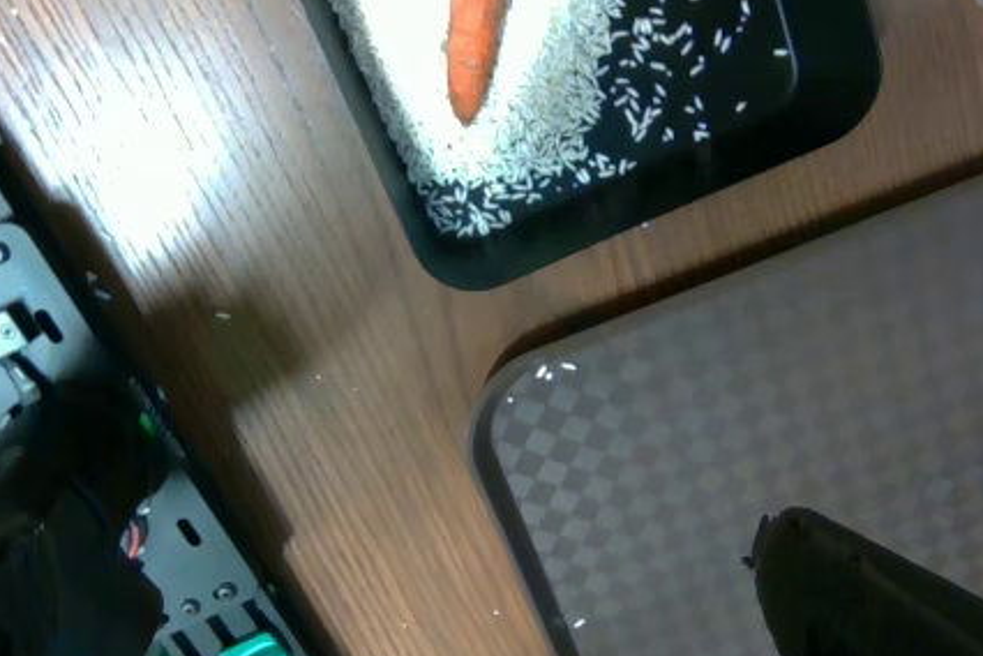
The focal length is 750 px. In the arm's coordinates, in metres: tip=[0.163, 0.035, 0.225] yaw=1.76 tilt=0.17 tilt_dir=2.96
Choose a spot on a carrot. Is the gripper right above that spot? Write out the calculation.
Carrot: pixel (471, 42)
Going straight down, the gripper lands at: (367, 202)
Error right in the image: about 0.040 m
Error up in the image: about 0.066 m
Image right, in the arm's axes = (cos(yaw), sin(yaw)) = (cos(1.76), sin(1.76)) = (-0.188, 0.982)
Image up, in the arm's axes = (-sin(yaw), cos(yaw)) = (-0.982, -0.188)
Move = error right * image right + error up * image up = 0.040 * (-0.188, 0.982) + 0.066 * (-0.982, -0.188) = (-0.072, 0.027) m
New position = tip + move = (0.163, 0.035) + (-0.072, 0.027) = (0.091, 0.062) m
Length of the move = sqrt((-0.072)^2 + 0.027^2) = 0.077 m
Lined up (within 0.02 m)? 0.077 >= 0.02, so no
